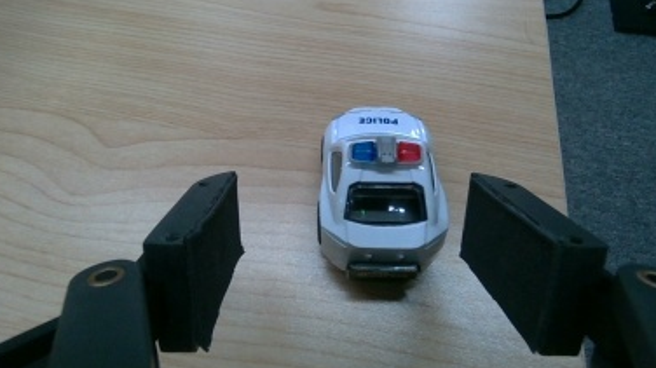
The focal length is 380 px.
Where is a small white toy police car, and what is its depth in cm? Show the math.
Position in the image: (382, 210)
Endpoints: (320, 191), (444, 191)
Size in pixels = 444 - 320 = 124 px
True size ~ 3.9 cm
Depth = focal length * true size / size in pixels = 380 * 3.9 / 124 = 12.0 cm
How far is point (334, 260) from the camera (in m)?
0.121
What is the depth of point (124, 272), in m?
0.065
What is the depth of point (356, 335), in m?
0.123
